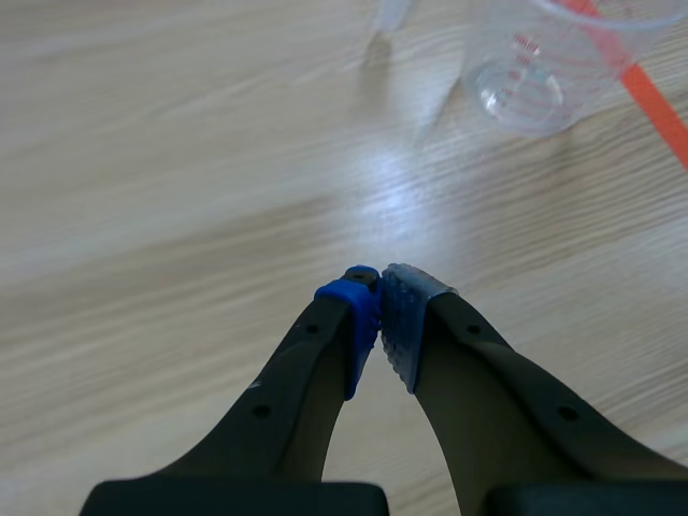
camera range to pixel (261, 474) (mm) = 59
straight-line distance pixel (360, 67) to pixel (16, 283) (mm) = 220
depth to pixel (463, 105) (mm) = 255
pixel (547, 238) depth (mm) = 229
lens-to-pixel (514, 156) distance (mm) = 245
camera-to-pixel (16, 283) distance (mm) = 201
